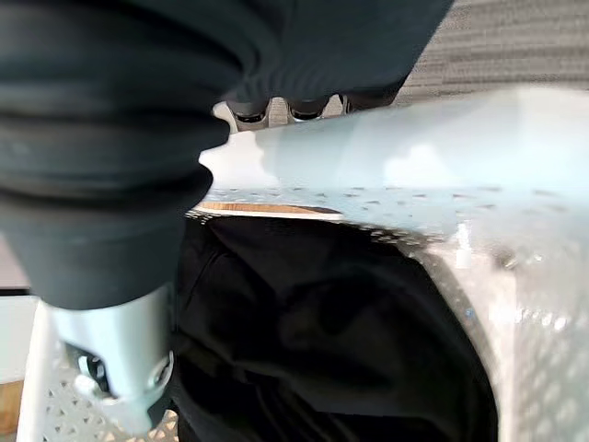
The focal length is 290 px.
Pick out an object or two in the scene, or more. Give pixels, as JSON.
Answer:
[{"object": "black cloth", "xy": [313, 322]}]

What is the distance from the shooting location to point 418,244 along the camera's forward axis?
187 mm

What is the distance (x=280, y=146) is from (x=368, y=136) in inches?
1.08

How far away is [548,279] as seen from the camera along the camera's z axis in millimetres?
135

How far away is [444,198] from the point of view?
9.6 cm

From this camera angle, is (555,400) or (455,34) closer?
(555,400)

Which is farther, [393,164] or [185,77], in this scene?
[393,164]

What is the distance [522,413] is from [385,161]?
0.589 ft

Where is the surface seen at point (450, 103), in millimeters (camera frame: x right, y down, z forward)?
(39, -30, 67)

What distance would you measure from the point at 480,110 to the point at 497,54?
58.9cm

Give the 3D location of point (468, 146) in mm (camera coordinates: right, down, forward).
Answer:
(44, -20, 68)

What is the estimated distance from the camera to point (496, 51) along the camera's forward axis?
0.479m

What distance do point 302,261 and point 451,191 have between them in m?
0.105

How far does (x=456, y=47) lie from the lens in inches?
20.15

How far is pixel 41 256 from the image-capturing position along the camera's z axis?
0.156 feet

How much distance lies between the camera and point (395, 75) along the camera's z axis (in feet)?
0.299

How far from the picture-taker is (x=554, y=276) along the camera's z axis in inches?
4.95

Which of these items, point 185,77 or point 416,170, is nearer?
point 185,77
